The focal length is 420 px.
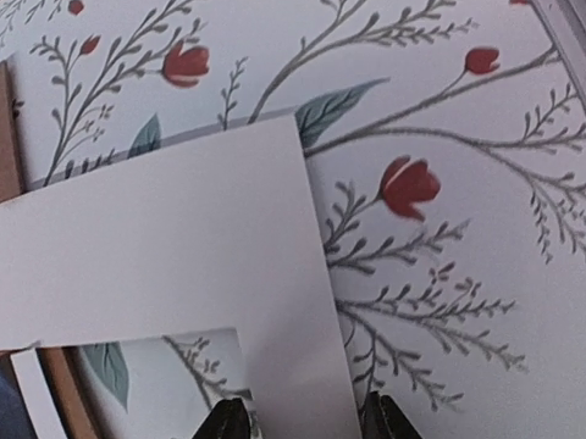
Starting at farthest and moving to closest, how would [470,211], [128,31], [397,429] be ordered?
[128,31] → [470,211] → [397,429]

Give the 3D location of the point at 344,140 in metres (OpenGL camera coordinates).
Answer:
(0.013, 0.020, -0.105)

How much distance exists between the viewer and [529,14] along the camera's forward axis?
0.324 ft

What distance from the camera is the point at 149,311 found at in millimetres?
109

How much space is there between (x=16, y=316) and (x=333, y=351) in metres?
0.104

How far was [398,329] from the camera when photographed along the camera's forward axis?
3.87 inches

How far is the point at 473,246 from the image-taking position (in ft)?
0.317

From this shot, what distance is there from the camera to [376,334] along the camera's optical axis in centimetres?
9.9

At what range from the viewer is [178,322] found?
10.8 cm

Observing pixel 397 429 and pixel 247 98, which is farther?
pixel 247 98

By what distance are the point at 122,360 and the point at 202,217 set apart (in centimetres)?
5.0

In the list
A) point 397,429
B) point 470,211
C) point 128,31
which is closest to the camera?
point 397,429

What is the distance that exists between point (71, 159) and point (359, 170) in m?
0.091

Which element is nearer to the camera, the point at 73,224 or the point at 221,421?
the point at 221,421

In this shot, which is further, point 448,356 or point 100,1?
point 100,1

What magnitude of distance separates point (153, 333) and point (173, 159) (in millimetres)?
49

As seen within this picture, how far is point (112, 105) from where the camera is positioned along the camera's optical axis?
0.121m

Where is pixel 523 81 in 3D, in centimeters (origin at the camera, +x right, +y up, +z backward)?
(6.3, 3.7, -9.7)

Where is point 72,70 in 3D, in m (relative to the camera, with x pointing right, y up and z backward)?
(-0.078, 0.052, -0.126)

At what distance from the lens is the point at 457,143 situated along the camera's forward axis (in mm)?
100

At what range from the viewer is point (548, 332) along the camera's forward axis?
0.297 feet

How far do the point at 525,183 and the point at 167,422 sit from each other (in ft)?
0.386

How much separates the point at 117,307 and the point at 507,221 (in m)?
0.108
